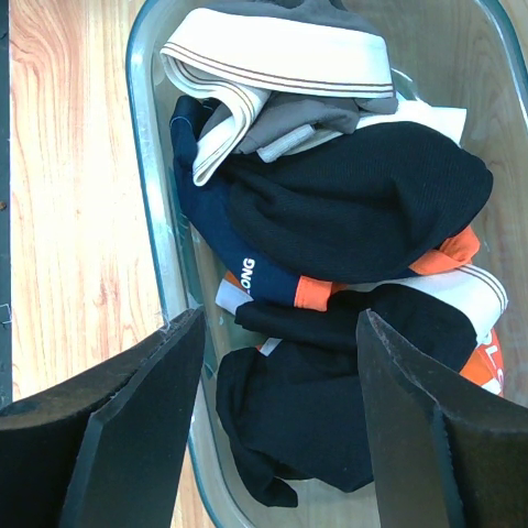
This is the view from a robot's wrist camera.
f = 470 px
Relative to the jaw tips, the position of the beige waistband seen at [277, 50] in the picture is higher.
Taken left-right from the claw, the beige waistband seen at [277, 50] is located 0.006 metres left.
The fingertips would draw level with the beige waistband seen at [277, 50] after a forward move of 0.163 metres.
